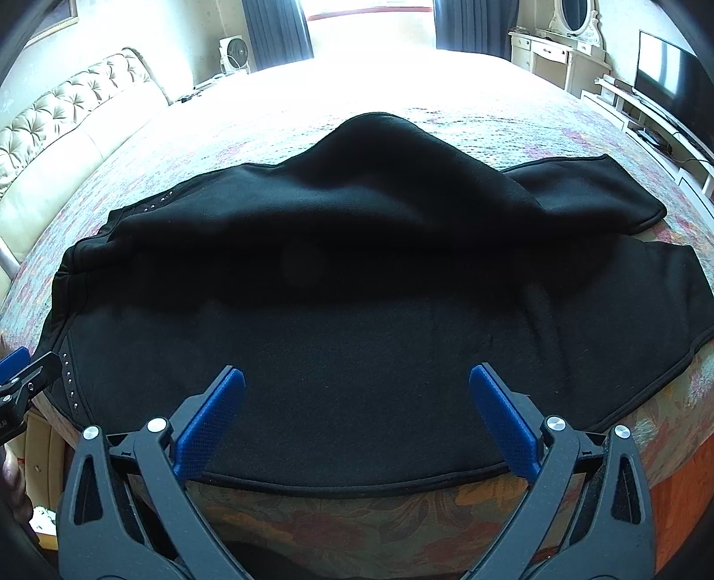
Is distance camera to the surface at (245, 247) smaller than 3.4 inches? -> No
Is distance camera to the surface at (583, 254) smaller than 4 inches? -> No
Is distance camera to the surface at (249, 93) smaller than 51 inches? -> Yes
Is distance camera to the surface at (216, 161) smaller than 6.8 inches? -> No
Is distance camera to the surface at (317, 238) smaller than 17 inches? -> Yes
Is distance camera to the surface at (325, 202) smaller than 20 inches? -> Yes
